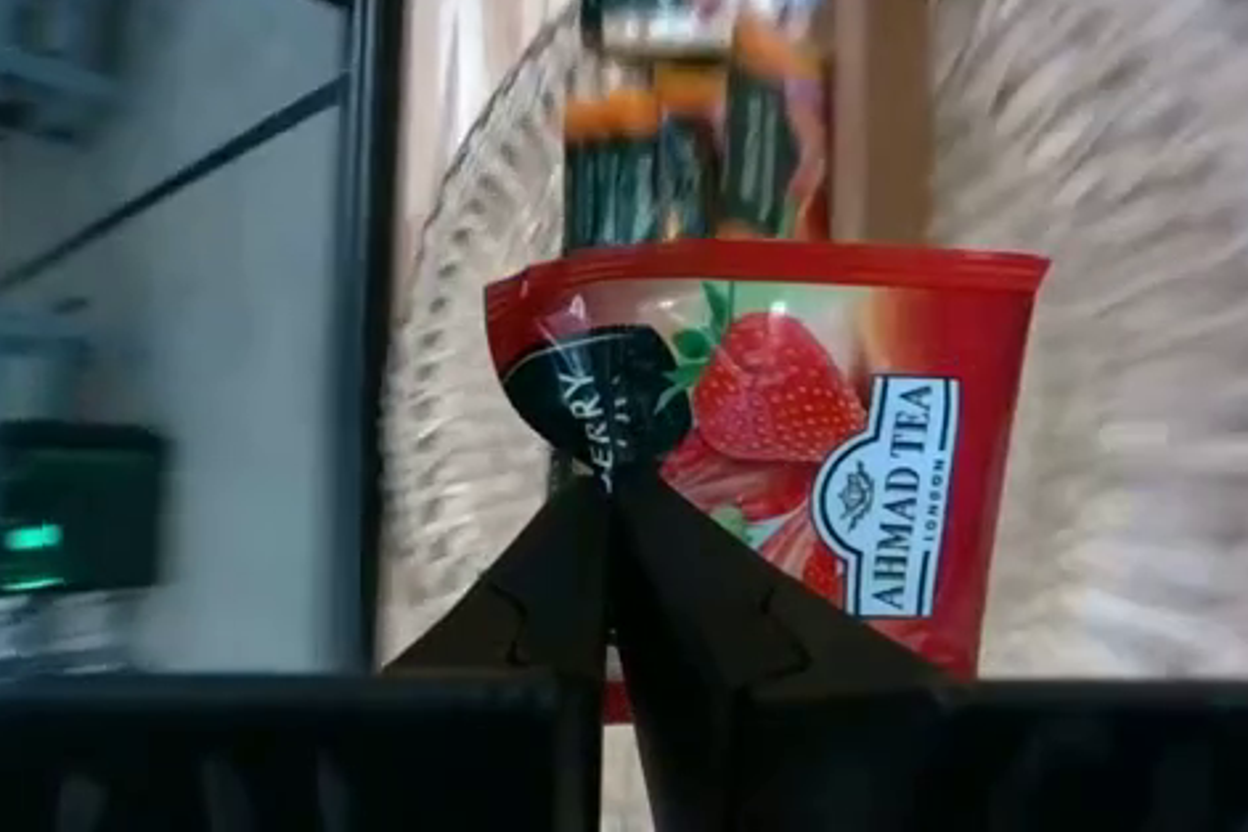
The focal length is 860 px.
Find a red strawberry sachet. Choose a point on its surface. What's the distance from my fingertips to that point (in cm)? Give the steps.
Where the fingertips would meet: at (614, 514), depth: about 11.0 cm
Red strawberry sachet: at (790, 369), depth: about 10.6 cm
Ahead = object depth - fingertip depth = 10.6 - 11.0 = -0.4 cm
Right of the fingertips: about 2.2 cm
Down from the fingertips: about -1.8 cm
Total distance = sqrt(ahead^2 + right^2 + down^2) = sqrt((-0.4)^2 + 2.2^2 + (-1.8)^2) = 2.9 cm
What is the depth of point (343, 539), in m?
0.438
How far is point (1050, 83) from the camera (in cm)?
23.6
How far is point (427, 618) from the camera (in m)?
0.403
